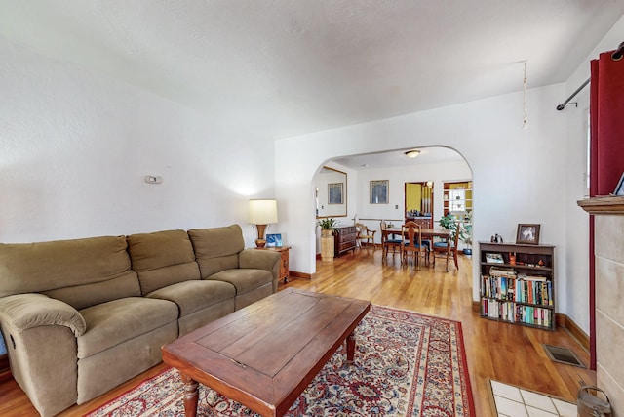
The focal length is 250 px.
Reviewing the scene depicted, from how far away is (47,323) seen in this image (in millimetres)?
1359

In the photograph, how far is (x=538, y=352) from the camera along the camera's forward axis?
6.72 feet

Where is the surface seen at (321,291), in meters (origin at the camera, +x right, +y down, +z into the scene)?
(0.13, 1.19, 3.54)

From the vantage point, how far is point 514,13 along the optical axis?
5.21 feet

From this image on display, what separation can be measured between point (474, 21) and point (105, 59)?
290 centimetres

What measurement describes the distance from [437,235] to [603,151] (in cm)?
344

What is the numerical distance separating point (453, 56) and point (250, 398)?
2.73 meters

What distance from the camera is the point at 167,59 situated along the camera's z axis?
82.1 inches

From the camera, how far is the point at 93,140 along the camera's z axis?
231 centimetres

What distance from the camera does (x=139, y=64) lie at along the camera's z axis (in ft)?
7.16

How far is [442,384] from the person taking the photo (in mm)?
1655

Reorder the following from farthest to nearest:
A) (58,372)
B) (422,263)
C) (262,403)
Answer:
1. (422,263)
2. (58,372)
3. (262,403)

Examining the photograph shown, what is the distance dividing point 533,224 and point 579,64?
1.53m

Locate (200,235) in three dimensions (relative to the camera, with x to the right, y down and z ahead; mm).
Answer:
(-1332, 326, 2928)

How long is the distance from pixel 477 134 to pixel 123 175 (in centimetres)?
397

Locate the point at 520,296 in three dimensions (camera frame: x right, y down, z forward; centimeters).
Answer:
(217, 91, 255)

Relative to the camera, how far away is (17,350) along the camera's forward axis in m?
1.45

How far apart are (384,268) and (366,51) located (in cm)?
395

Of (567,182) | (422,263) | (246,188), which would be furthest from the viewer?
(422,263)

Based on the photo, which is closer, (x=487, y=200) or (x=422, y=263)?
(x=487, y=200)

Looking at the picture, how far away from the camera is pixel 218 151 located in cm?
354

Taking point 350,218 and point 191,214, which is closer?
point 191,214

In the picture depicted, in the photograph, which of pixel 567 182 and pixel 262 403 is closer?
pixel 262 403
